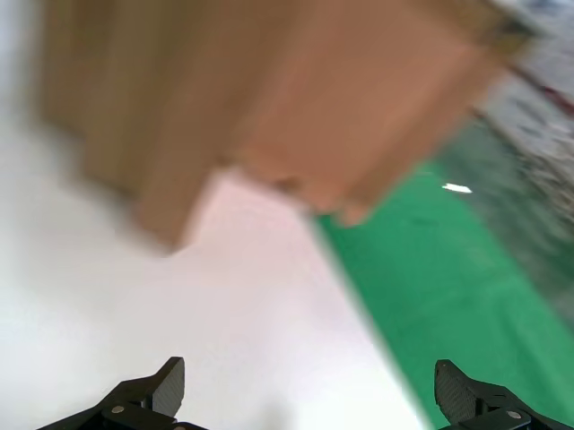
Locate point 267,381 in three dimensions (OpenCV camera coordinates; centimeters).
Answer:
(-1.6, 12.6, 26.9)

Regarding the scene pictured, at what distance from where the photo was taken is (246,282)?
32.0 cm

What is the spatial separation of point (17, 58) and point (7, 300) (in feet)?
0.838

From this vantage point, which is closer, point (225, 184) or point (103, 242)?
point (103, 242)

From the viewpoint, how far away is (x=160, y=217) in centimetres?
27.6

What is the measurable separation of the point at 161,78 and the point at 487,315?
0.571 metres

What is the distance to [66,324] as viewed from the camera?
0.704 feet

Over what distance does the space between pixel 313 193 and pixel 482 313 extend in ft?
1.105

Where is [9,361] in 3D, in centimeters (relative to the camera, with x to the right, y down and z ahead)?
(-15.1, 7.8, 18.7)

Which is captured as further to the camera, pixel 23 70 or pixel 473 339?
pixel 473 339

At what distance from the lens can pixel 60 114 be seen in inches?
11.34

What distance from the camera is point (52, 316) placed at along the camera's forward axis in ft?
0.699

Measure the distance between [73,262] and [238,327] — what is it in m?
0.130

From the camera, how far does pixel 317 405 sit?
11.07 inches

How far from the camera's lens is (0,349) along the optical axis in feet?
0.620

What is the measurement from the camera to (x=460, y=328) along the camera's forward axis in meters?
0.482

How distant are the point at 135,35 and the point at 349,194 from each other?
328 millimetres

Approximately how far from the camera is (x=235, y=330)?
0.282 meters

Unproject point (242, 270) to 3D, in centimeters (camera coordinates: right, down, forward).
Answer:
(-4.3, 5.0, 32.6)

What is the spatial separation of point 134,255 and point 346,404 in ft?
0.703

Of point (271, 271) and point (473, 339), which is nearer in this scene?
point (271, 271)
